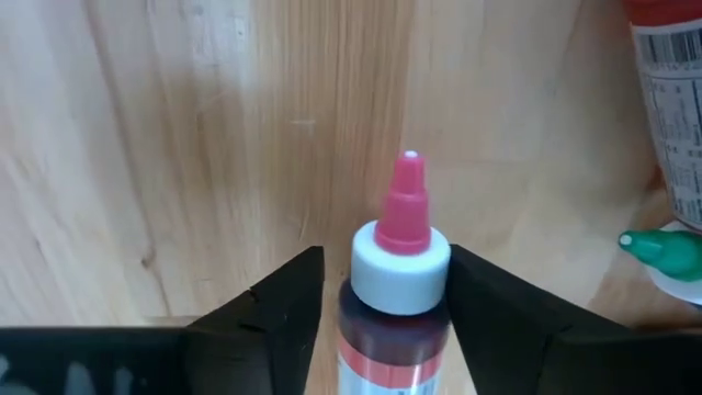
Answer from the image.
Work out how far point (67, 202) is from the camera's viewpoint.
10.1 centimetres
Work out how far point (159, 58) is from the camera's viewpoint.
8.6 centimetres
Work out how far point (95, 241) is from the camera's viewpoint.
10.9 centimetres
Work out how far point (475, 284) is from the camera's viewpoint.
8.1 centimetres
Work out how far point (347, 237) is from the camera's viewpoint.
11.8 centimetres
Work out how far point (666, 281) is from the camera's viewpoint.
11.6 centimetres
